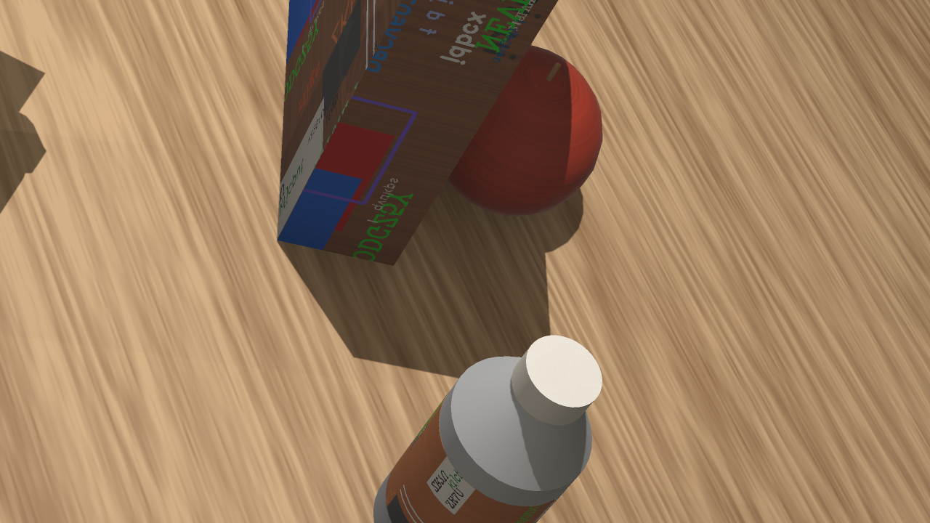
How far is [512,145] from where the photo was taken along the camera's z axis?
0.764 m

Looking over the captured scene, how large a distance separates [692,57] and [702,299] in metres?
0.166

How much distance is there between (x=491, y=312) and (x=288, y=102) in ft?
0.445

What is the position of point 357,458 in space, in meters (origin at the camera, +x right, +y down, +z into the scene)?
(-0.044, 0.081, 0.711)

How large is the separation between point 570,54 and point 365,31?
240 millimetres

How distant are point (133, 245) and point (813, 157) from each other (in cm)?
39.0

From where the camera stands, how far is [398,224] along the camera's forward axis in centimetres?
75.2

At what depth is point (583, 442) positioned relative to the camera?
0.637 meters

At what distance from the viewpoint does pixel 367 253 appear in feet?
2.520

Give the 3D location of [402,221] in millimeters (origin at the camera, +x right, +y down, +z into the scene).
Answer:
(-27, -17, 750)

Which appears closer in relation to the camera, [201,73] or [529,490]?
[529,490]

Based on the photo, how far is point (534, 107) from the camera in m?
0.765

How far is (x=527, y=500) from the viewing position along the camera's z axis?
2.082 ft

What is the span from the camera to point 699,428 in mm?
792

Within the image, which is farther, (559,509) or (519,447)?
(559,509)

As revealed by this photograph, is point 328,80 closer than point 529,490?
No

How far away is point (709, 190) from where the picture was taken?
886mm

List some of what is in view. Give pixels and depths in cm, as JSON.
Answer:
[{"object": "bottle", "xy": [499, 441], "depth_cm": 62.3}]
